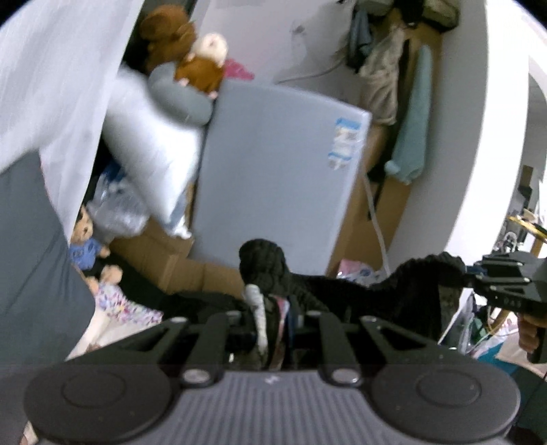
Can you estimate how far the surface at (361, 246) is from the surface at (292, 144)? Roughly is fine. 54 cm
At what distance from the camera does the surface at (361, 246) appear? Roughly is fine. 100 cm
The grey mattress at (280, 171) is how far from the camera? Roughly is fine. 68 cm
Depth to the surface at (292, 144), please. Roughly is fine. 65 cm
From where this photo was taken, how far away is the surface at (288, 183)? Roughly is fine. 69 cm
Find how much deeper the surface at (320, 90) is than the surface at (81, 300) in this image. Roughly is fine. 46 cm
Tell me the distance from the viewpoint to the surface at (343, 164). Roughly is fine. 66 cm
